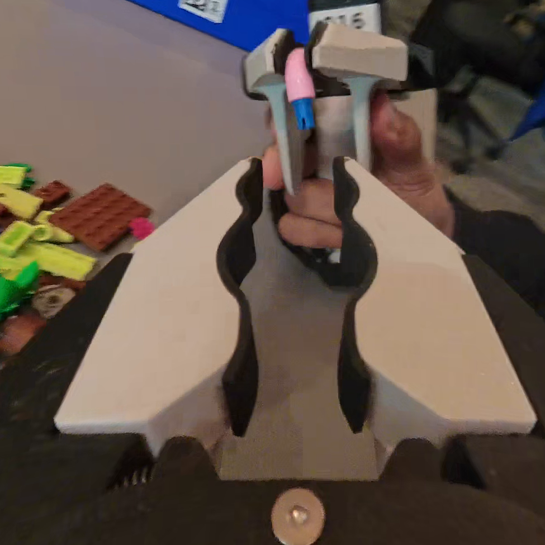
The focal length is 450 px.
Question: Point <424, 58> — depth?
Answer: 0.175 m

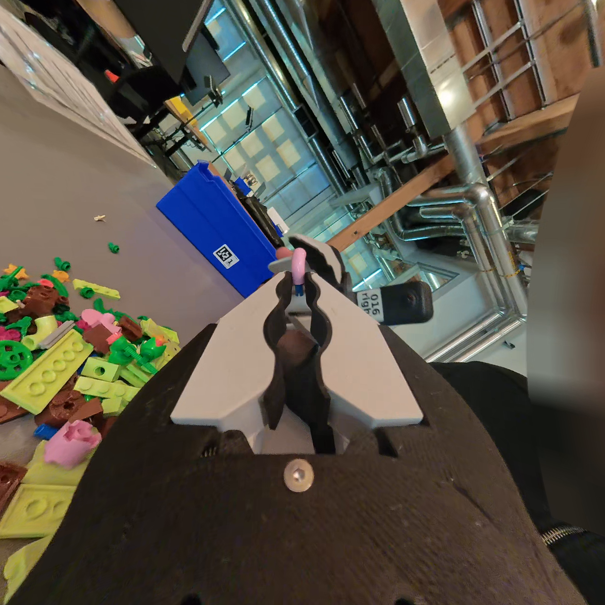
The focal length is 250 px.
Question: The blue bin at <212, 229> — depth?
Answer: 0.449 m

